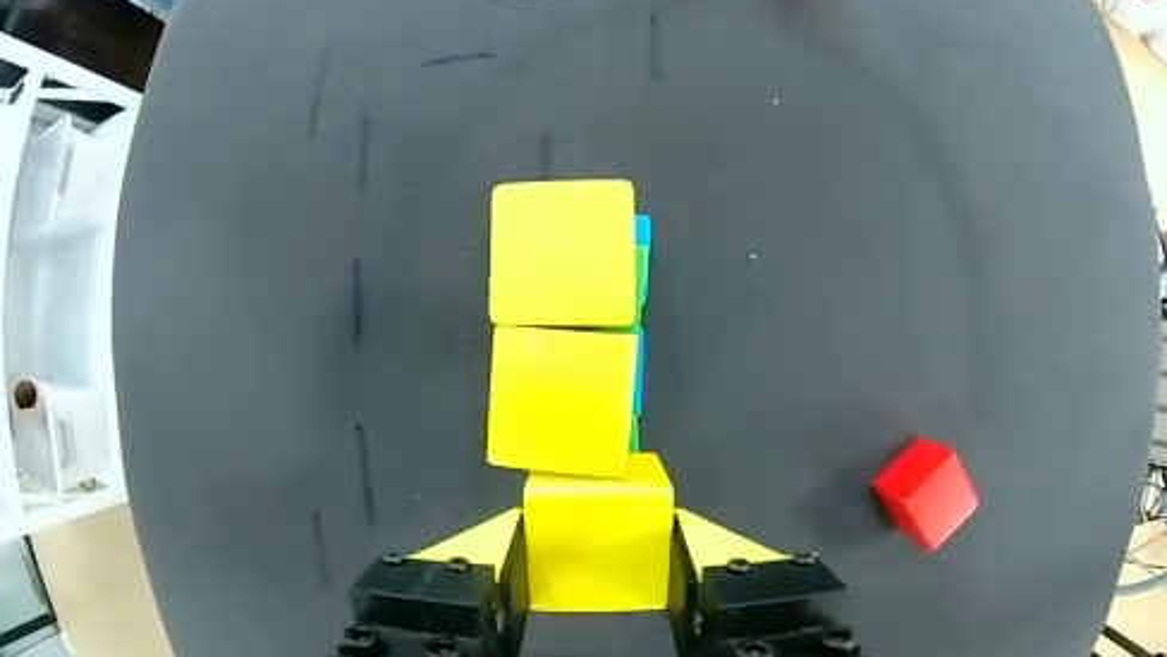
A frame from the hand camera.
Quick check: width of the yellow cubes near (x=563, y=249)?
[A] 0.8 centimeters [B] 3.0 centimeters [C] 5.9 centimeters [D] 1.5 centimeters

B

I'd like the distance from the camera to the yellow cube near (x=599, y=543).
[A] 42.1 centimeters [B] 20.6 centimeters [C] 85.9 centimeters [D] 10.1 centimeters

D

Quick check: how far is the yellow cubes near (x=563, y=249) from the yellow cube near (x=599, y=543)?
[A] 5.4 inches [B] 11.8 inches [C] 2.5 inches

C

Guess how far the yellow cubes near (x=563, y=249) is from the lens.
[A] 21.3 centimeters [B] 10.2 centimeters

B

